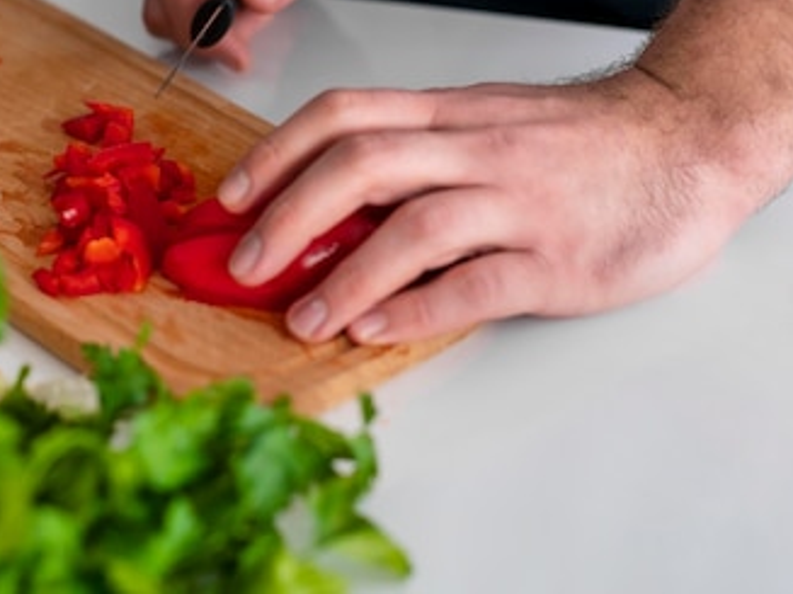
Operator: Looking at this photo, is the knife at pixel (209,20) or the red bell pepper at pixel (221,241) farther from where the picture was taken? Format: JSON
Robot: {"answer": "knife"}
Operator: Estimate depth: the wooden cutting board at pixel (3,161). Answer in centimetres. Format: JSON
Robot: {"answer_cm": 96.3}
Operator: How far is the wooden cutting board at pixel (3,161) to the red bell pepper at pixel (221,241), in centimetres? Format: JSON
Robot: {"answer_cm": 11.5}
